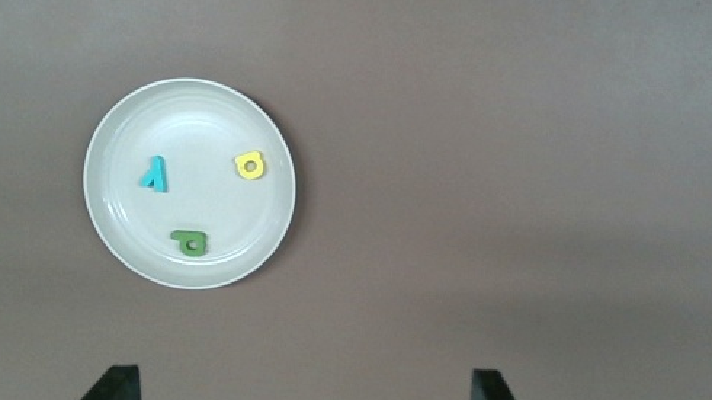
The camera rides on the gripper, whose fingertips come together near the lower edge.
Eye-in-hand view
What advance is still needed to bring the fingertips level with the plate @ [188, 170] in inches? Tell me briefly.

Still 15.0 inches.

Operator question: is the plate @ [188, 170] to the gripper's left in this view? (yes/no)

Yes.

